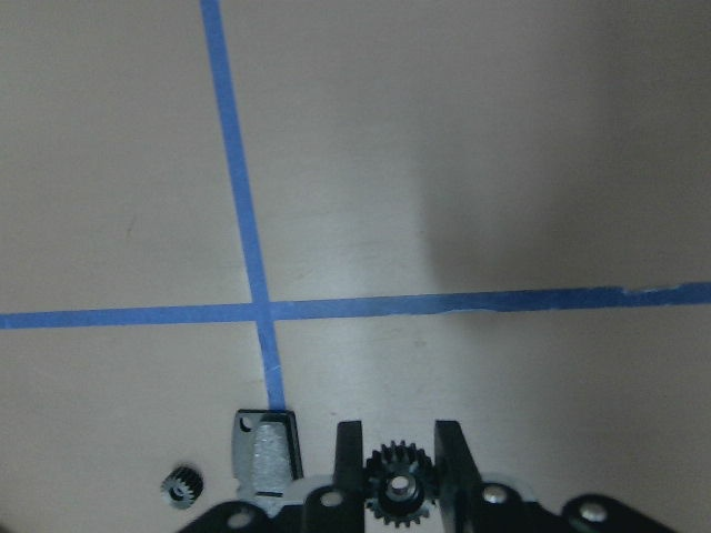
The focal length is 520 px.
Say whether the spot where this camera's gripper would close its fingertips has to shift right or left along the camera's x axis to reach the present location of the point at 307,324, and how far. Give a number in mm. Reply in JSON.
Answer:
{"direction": "left", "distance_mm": 39}

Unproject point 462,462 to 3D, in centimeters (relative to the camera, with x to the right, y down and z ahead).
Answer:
(2.6, 4.8, 12.8)

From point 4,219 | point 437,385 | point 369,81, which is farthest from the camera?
point 4,219

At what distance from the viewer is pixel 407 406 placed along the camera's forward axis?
0.268 metres

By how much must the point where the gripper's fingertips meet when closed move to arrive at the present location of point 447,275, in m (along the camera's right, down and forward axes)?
(0.031, -0.054, 0.090)

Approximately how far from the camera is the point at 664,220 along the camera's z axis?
8.82 inches

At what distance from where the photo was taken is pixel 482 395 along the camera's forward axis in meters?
0.257

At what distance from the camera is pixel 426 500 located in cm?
11.2

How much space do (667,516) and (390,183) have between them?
0.688ft

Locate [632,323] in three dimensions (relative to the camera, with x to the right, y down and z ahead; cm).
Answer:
(12.5, 2.5, 23.5)

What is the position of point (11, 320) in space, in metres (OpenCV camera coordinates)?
(-0.213, 0.032, 0.315)

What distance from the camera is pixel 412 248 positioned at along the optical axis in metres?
0.251

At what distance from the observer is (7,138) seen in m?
0.291

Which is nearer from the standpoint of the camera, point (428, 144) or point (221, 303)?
point (428, 144)

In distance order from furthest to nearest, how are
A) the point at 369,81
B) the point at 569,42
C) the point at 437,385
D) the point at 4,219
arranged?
the point at 4,219
the point at 437,385
the point at 369,81
the point at 569,42

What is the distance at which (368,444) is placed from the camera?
27.6 cm

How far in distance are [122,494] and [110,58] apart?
0.846 feet

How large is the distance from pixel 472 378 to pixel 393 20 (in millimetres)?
174

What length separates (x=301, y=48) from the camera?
24.5 centimetres

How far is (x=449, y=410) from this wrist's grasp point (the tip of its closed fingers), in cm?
10.9

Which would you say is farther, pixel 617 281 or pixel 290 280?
pixel 290 280

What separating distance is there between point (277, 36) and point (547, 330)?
0.625ft

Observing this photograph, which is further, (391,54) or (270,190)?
(270,190)

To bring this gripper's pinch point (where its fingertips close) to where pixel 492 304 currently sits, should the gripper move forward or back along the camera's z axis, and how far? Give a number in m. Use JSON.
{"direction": "forward", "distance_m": 0.087}

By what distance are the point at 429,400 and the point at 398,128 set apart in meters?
0.136

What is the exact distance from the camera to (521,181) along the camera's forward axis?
0.768ft

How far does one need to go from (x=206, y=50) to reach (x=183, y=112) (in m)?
0.033
